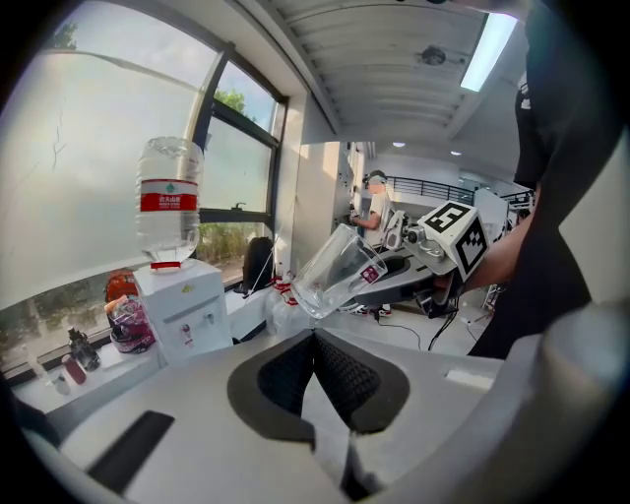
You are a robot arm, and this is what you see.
How far is the cup near (335,272) to the surface at (191,218)? In cm, please. Round it.

56

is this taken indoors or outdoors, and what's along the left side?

indoors, big windows

Distance between the dispenser near (186,315) and the surface at (258,167) please
In cm, please. Round it.

141

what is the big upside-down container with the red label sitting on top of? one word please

dispenser

Which is the more faraway one, the dispenser near (186,315) or the surface at (258,167)?

surface at (258,167)

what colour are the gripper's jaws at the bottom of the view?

black and dark grey

Which is at less depth: the surface at (308,188) or the cup near (335,272)?

cup near (335,272)

